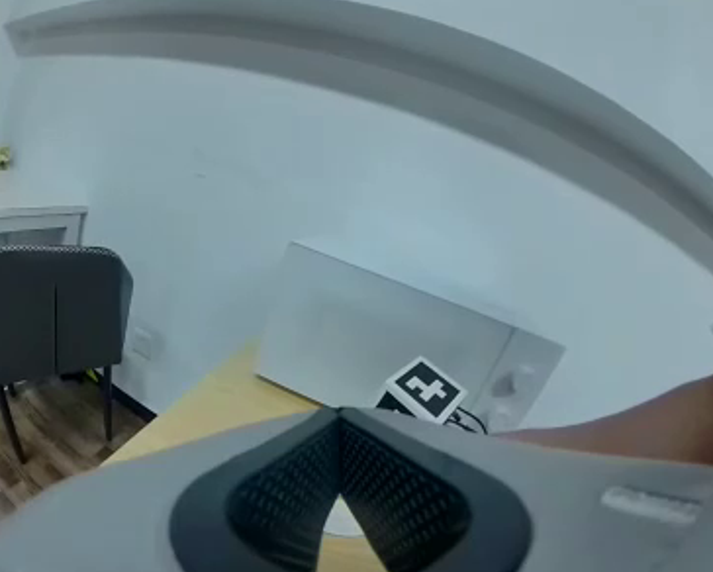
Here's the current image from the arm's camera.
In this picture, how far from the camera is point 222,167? ~73.4 cm
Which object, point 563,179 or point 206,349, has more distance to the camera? point 206,349
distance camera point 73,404 ~85.2 cm
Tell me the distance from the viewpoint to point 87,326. ~54.9 cm
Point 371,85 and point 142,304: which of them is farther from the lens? point 142,304
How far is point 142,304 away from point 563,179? ~132.3 cm
